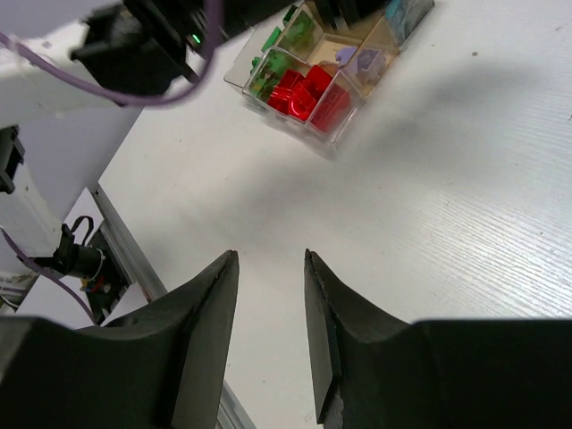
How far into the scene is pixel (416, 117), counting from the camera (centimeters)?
40.3 cm
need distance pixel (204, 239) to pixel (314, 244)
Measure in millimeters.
206 mm
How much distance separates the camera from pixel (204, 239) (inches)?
21.7 in
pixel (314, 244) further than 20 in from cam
no
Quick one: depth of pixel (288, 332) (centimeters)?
40.2 cm
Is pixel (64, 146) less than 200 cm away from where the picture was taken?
yes
